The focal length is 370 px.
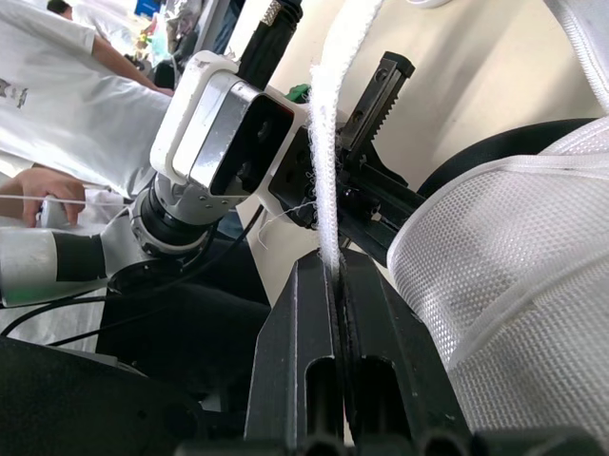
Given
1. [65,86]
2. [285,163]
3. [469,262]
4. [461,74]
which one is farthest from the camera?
[65,86]

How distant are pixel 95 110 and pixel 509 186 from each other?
4.000 feet

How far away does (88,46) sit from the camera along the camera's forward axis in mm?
1054

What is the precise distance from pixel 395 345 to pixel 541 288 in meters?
0.043

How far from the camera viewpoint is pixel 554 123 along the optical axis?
0.466 feet

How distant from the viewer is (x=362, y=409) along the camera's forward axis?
63mm

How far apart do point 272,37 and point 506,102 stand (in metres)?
0.131

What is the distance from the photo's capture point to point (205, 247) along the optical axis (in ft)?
1.081

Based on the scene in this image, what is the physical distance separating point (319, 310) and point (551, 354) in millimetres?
51

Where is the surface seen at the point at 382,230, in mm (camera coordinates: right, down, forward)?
(32, 0, 159)

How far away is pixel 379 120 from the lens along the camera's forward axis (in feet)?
0.543

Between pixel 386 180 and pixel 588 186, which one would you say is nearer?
pixel 588 186

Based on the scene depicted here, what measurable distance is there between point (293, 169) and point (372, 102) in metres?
0.045

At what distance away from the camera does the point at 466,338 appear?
0.095m

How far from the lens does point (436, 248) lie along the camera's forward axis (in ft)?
0.376

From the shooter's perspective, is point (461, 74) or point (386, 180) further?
point (461, 74)

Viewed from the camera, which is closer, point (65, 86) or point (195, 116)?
point (195, 116)

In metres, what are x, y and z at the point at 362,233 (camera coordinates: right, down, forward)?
(0.024, 0.001, 0.162)

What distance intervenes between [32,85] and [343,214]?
3.853 feet

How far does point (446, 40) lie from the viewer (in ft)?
0.784

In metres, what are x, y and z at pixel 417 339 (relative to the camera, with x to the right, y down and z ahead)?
(0.019, 0.019, 0.065)

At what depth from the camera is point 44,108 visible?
100.9 cm

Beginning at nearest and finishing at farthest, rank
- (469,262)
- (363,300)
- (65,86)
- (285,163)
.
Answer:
(363,300) < (469,262) < (285,163) < (65,86)
